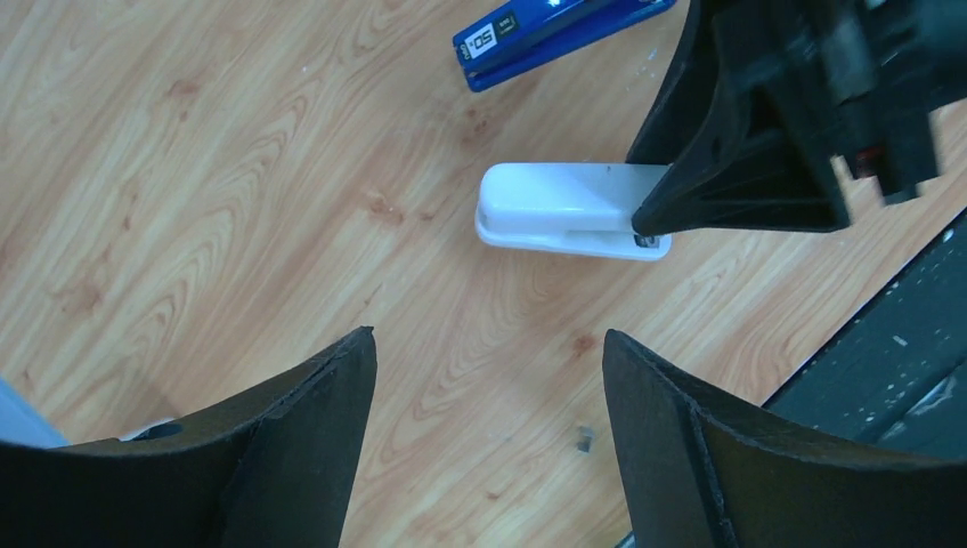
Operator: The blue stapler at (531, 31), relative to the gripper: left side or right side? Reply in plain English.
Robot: To grasp the blue stapler at (531, 31), the jaws have to slide right.
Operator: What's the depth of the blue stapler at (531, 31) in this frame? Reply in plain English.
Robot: In this image, the depth of the blue stapler at (531, 31) is roughly 11.5 inches.
